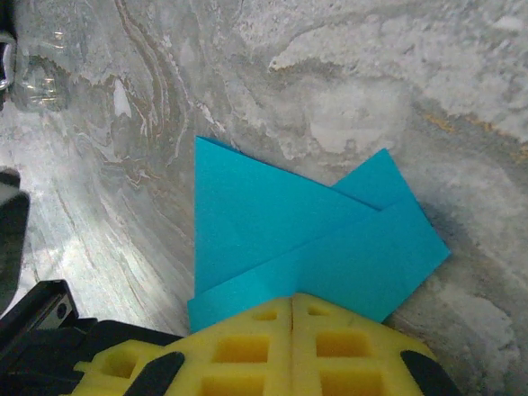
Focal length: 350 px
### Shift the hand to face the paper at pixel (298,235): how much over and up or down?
I'd say 0.001 m right and 0.021 m up.

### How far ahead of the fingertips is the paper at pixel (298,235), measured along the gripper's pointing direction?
Something like 0.006 m.

